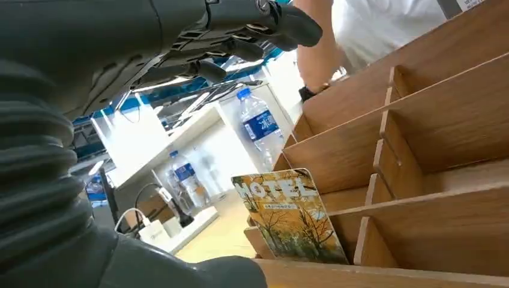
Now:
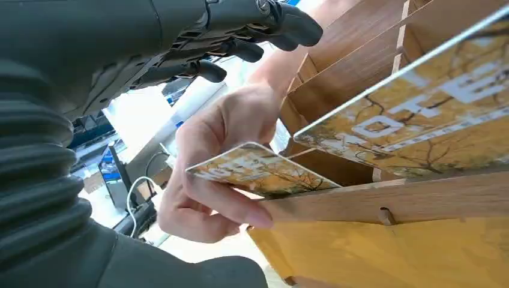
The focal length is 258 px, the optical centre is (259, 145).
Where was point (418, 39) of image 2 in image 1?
[399, 123]
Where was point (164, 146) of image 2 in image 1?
[156, 175]
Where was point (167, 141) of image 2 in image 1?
[159, 170]
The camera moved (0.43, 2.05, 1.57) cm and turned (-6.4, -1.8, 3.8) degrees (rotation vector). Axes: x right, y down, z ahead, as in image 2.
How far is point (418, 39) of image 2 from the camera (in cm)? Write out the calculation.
Match in image 1: (399, 123)
Lens distortion: small
With the camera's turn undone = (399, 123) rotated by (6.4, 1.8, -3.8) degrees = (410, 83)
Parallax in y = 83 - 39 = 44 px
Pixels from centre = 83 - 145 = -62 px
Depth = (focal length · move down - pixels from centre · move ahead) / parallax = (258 · 2.05 - (-62) · 1.57) / 44 = (528.9 - (-97.34)) / 44 = 626.24 / 44 = 14.2 cm
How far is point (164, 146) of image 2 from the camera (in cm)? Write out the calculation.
Match in image 1: (156, 175)
Lens distortion: small
With the camera's turn undone = (156, 175) rotated by (6.4, 1.8, -3.8) degrees = (167, 152)
Parallax in y = 152 - 146 = 6 px, too small to triangulate
Depth by eye ≈ 101.4 cm
